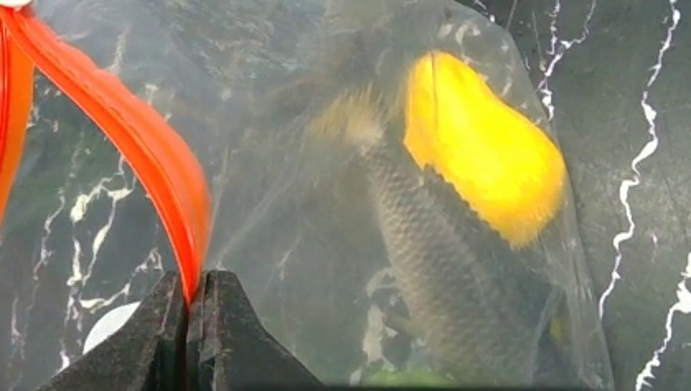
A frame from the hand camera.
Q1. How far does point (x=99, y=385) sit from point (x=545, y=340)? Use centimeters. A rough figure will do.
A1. Approximately 29 centimeters

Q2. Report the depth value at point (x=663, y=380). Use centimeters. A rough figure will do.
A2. Approximately 33 centimeters

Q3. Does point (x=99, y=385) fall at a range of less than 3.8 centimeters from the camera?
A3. No

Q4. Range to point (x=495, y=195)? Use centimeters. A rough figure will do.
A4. Approximately 35 centimeters

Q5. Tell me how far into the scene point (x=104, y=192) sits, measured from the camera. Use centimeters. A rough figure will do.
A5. Approximately 45 centimeters

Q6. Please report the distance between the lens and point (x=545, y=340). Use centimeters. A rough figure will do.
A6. Approximately 35 centimeters

